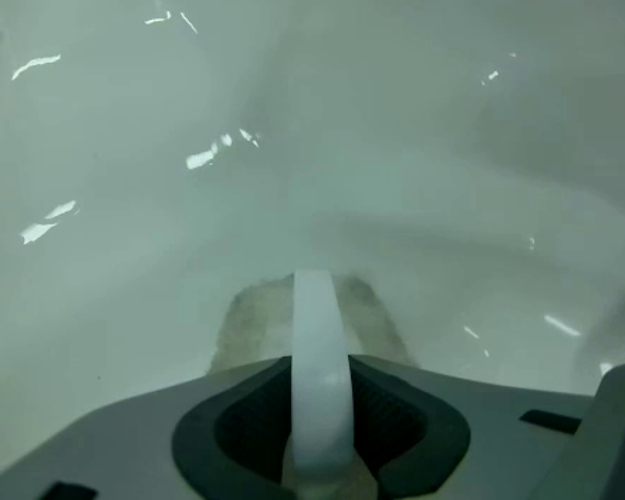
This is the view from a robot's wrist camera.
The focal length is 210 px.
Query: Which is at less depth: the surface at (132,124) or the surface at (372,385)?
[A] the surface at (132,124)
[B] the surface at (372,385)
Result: [B] the surface at (372,385)
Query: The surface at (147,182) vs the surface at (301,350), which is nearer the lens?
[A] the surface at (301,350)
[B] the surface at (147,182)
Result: [A] the surface at (301,350)
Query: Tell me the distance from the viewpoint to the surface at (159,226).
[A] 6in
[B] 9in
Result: [A] 6in
